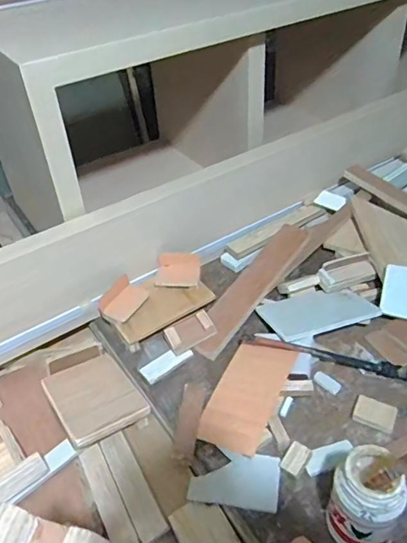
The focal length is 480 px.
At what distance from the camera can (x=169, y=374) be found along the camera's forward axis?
793mm

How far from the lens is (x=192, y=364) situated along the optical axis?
81.3cm

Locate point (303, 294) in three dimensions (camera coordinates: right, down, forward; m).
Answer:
(0.186, 0.043, 0.890)

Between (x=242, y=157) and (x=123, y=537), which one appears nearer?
(x=123, y=537)

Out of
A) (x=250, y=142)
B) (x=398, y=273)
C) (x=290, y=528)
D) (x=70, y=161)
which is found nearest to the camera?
(x=290, y=528)

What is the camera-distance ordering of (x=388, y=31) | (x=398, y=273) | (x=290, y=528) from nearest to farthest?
(x=290, y=528) → (x=398, y=273) → (x=388, y=31)

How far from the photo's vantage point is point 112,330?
2.900ft

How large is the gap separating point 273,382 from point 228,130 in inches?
23.73

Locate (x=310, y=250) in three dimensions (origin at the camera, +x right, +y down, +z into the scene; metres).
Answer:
(0.226, -0.046, 1.015)

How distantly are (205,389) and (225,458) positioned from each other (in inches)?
4.83

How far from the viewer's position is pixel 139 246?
0.907 m

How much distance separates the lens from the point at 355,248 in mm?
965

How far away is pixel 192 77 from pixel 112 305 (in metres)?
0.622

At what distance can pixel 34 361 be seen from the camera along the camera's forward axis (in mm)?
890

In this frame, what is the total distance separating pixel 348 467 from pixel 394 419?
0.195 metres

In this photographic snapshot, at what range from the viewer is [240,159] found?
122.6cm

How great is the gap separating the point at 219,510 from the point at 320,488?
0.139 metres

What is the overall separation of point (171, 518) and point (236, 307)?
385mm

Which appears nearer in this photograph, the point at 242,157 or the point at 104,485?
the point at 104,485

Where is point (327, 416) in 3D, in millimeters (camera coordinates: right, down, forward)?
(185, 215, 716)

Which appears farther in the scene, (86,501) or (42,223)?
(42,223)

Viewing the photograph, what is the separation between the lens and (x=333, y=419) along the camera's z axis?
712mm

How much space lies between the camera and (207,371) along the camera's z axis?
2.630ft
